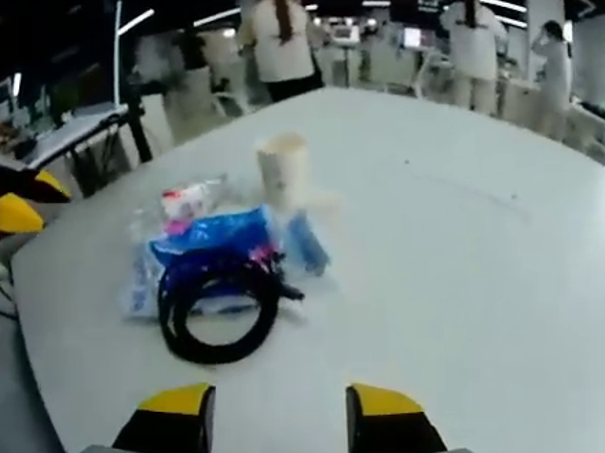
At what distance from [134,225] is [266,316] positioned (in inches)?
11.10

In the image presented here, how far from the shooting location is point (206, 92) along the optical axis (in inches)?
154.08

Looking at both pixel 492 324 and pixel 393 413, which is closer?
pixel 393 413

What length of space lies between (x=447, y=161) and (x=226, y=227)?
409 mm

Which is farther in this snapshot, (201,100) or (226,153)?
(201,100)

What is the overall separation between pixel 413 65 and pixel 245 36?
2109 mm

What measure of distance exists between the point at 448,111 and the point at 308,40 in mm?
1410

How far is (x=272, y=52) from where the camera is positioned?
67.97 inches

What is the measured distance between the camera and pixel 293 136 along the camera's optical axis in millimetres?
372

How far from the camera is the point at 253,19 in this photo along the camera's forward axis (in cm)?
159.5

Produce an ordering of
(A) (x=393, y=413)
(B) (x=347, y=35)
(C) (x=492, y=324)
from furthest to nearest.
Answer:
(B) (x=347, y=35) → (C) (x=492, y=324) → (A) (x=393, y=413)

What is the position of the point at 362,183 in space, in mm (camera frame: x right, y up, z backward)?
(89, 64, -423)

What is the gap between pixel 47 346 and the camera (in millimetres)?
209

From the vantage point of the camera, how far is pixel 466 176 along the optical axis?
434 millimetres

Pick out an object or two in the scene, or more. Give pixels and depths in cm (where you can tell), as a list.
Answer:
- table (480, 264): 27.6 cm
- cable (219, 308)

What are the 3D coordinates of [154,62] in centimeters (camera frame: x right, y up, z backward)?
(-217.1, 259.4, -353.0)

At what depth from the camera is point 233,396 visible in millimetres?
185

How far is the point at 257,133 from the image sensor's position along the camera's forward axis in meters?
0.649
